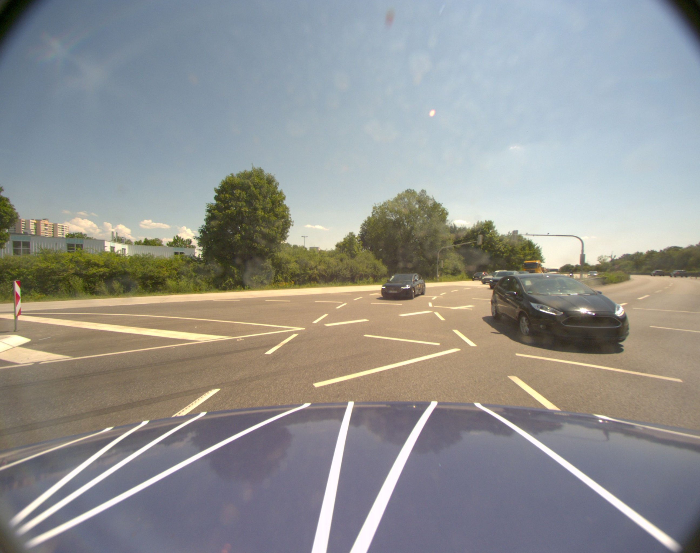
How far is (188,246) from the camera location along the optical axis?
212 feet

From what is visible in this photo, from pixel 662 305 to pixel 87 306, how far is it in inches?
1116

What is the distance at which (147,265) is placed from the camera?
71.7 ft

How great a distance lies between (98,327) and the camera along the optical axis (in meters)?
8.07

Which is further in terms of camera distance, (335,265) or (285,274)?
(335,265)

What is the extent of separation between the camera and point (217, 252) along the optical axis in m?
28.2

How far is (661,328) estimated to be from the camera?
6909mm

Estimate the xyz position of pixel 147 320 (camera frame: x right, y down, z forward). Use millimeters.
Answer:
(-7475, 1524, 9013)

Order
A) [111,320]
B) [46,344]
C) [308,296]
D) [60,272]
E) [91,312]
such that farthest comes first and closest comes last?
[60,272]
[308,296]
[91,312]
[111,320]
[46,344]

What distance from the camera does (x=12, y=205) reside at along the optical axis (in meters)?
19.6

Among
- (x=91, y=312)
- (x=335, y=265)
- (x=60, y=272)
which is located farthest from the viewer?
(x=335, y=265)

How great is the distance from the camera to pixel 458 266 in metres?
47.5

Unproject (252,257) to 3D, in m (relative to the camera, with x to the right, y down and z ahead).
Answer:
(-10.49, -2.29, 26.01)

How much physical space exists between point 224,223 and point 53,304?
42.5 feet

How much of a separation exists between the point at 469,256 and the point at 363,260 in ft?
99.0

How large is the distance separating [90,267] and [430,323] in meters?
26.5

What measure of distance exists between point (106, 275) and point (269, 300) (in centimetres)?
1615

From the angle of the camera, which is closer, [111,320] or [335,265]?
[111,320]

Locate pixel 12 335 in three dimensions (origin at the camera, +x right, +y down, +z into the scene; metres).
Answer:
(-9.90, 1.64, 7.17)

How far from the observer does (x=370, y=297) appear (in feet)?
52.6

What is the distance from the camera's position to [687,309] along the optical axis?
9.94m

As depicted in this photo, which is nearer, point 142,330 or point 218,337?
point 218,337

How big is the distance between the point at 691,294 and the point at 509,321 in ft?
62.7
